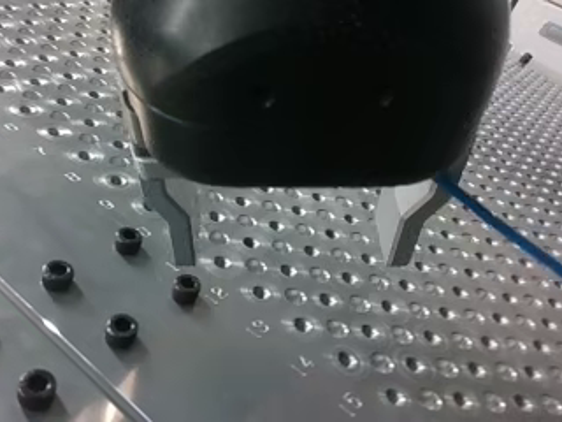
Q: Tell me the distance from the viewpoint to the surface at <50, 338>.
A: About 6.1 inches.
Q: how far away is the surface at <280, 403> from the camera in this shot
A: About 6.5 inches.
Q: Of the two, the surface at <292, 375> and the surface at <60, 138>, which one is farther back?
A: The surface at <60, 138>.
